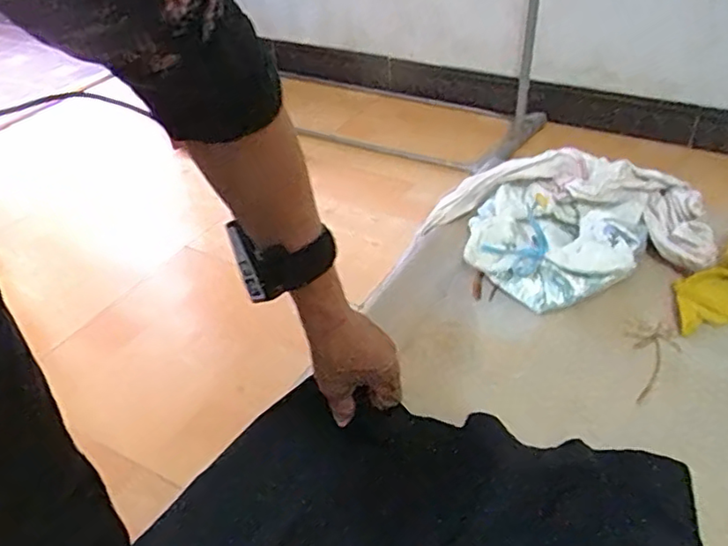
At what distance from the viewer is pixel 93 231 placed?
1.63 metres

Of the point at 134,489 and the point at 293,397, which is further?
the point at 134,489

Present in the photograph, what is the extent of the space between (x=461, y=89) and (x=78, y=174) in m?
1.28

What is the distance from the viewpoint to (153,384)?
5.012 feet

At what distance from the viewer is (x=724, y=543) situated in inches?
17.22

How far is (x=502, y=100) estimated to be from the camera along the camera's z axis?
205.8 cm

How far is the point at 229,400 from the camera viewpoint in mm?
1542

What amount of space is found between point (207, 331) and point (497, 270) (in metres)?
1.10

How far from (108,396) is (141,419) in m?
0.09

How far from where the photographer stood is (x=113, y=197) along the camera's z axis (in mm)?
1676

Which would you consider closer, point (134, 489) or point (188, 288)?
point (134, 489)

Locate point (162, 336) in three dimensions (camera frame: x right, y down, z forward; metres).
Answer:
(-0.513, 0.163, 1.581)

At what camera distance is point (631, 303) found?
2.082 ft

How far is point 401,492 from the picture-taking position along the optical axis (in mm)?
498

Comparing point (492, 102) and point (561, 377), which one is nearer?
point (561, 377)

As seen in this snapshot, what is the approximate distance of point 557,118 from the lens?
196.0 cm

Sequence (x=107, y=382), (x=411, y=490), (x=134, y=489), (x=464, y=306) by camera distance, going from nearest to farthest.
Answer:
(x=411, y=490), (x=464, y=306), (x=134, y=489), (x=107, y=382)

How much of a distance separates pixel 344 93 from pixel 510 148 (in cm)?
77.1

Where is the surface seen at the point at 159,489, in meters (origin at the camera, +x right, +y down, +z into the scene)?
(-0.335, 0.354, 1.008)

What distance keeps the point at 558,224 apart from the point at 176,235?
118.0 cm

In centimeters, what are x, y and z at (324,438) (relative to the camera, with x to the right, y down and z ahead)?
(-3.4, 14.5, 53.0)

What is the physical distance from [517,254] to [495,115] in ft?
5.03

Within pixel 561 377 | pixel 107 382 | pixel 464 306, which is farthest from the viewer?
pixel 107 382
